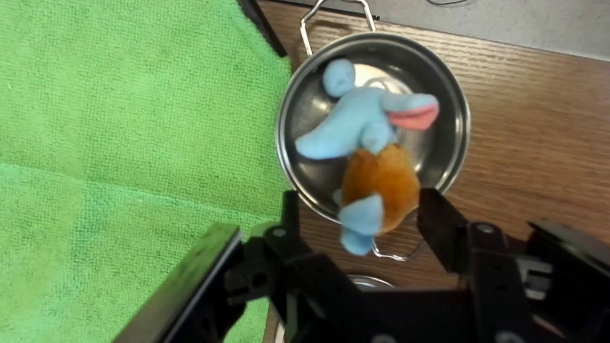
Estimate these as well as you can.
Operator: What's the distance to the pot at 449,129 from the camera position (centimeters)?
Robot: 20.6 cm.
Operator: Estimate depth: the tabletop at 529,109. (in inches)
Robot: 9.0 in.
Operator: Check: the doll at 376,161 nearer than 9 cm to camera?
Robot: No.
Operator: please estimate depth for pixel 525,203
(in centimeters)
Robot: 24.0 cm.
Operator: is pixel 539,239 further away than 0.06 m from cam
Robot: Yes.
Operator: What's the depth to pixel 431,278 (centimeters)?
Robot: 24.3 cm.
